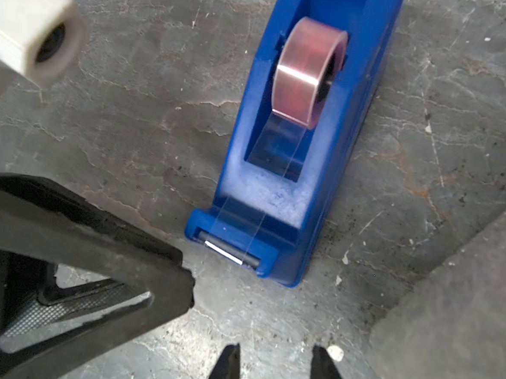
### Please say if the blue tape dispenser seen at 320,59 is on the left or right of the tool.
Right.

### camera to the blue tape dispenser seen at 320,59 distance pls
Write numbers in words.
Twelve centimetres.

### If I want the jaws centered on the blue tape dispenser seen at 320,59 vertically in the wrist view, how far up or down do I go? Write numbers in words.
Up: eight centimetres.

